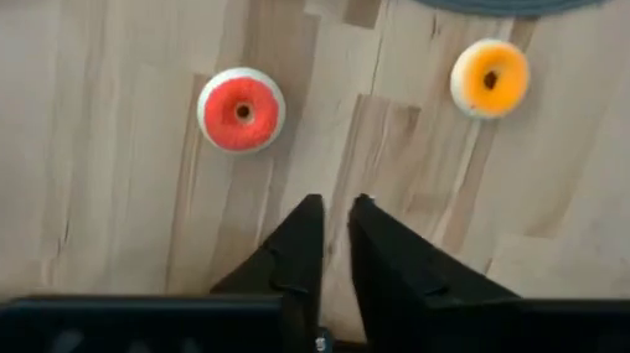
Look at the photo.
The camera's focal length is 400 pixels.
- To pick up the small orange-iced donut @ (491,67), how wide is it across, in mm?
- Approximately 49 mm
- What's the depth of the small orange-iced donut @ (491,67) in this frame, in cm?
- Approximately 24.7 cm
